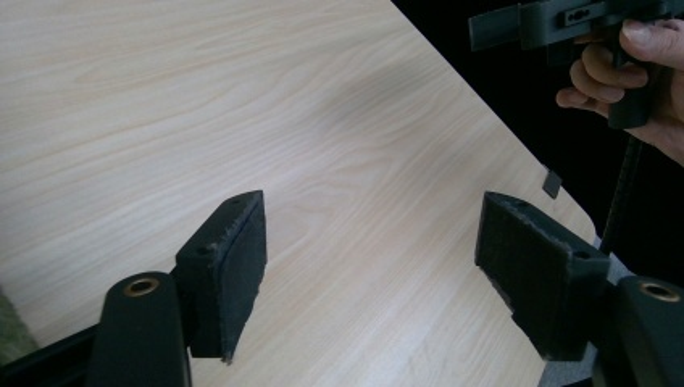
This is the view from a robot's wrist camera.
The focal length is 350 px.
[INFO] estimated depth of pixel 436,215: 343 millimetres.
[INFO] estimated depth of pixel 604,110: 286 millimetres.
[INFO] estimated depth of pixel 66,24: 271 millimetres.
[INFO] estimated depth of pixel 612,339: 65 millimetres.
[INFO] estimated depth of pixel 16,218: 203 millimetres.
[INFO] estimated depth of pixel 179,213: 242 millimetres.
